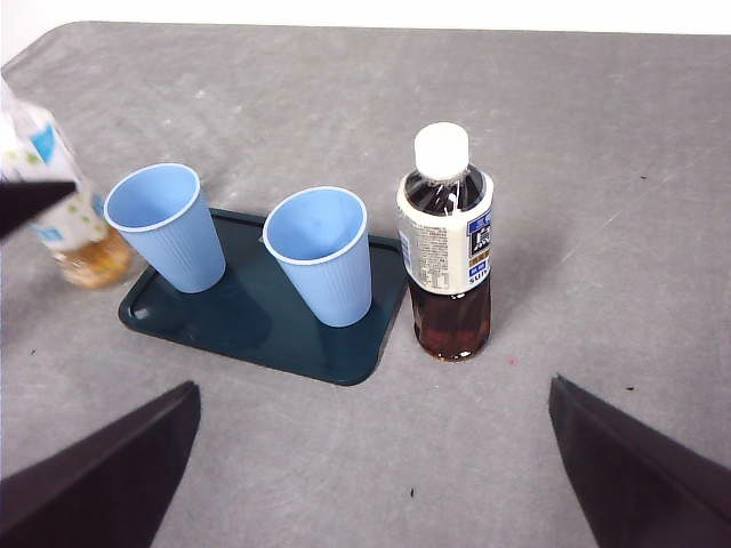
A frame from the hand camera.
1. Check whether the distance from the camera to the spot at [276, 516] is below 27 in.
yep
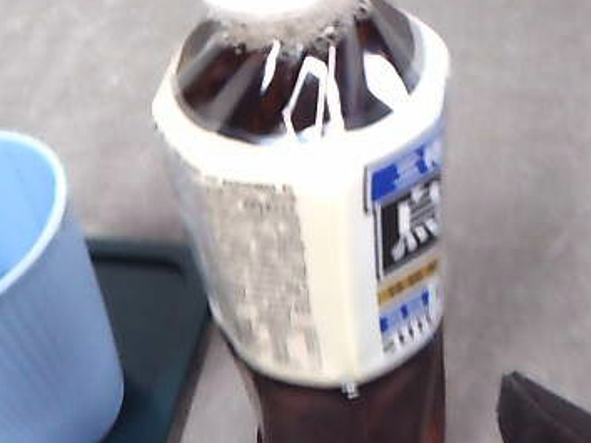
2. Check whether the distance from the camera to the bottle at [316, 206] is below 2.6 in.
nope
